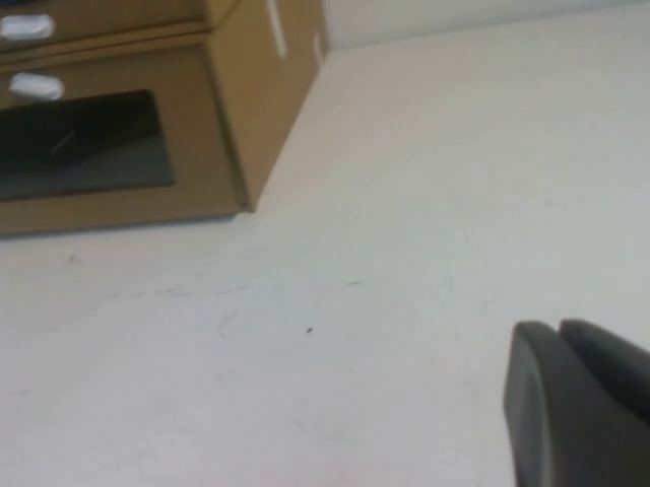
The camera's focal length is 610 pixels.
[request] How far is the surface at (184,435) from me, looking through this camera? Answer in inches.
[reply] 12.8
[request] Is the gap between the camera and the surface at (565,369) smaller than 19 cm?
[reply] Yes
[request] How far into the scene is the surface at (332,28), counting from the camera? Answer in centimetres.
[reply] 74.7
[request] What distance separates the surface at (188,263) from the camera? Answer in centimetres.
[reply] 45.5
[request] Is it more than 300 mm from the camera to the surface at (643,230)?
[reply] Yes
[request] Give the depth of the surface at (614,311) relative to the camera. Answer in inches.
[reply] 13.0
